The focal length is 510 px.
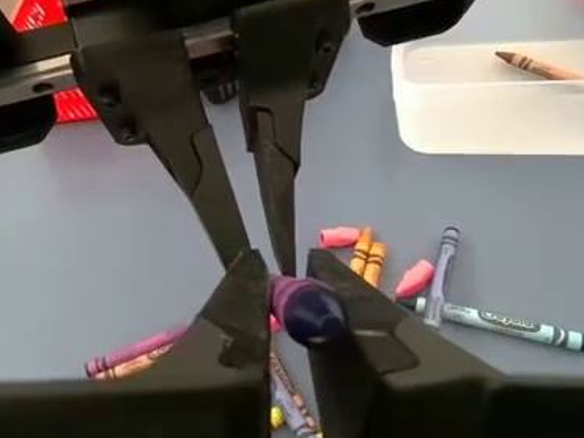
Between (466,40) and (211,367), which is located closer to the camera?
(211,367)

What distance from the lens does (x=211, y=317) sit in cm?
7.6

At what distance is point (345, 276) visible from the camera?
0.093 metres

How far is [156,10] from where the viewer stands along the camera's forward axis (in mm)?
133

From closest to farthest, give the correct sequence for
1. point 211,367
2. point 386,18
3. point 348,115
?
point 211,367 < point 386,18 < point 348,115

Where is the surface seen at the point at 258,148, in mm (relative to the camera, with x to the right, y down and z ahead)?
(-10, -20, 143)

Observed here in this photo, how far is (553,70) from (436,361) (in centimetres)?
35.9

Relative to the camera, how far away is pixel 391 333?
0.235ft

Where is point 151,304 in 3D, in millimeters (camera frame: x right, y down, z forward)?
(-87, 53, 311)

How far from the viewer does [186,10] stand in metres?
0.136

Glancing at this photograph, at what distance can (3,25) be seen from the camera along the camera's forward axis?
131mm

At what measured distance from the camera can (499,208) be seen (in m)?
0.320

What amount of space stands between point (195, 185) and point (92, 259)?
22.8cm

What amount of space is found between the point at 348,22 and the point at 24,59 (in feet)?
0.305

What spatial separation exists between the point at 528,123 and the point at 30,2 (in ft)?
1.389

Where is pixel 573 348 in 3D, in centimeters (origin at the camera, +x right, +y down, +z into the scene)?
(13.6, 6.3, 26.8)

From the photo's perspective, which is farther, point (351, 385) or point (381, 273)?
point (381, 273)

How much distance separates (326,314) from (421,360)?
1.7cm

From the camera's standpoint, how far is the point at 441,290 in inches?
11.15

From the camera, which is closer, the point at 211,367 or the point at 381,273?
the point at 211,367

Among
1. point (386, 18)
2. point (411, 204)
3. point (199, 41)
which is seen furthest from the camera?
point (411, 204)

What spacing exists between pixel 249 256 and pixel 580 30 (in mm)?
388

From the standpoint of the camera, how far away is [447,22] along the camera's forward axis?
0.187 m
